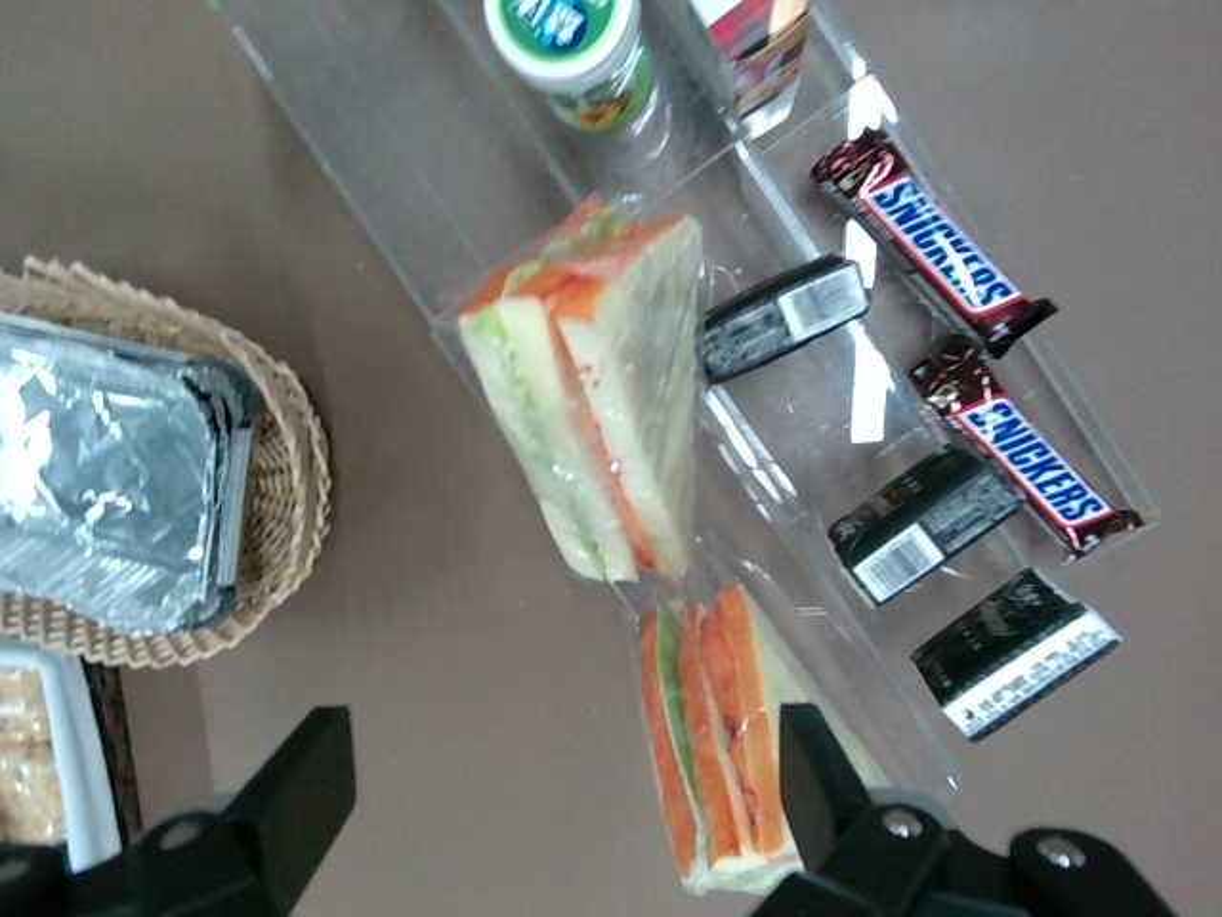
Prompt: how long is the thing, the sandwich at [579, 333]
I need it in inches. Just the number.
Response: 5.4

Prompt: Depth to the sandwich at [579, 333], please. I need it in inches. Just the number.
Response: 7.4

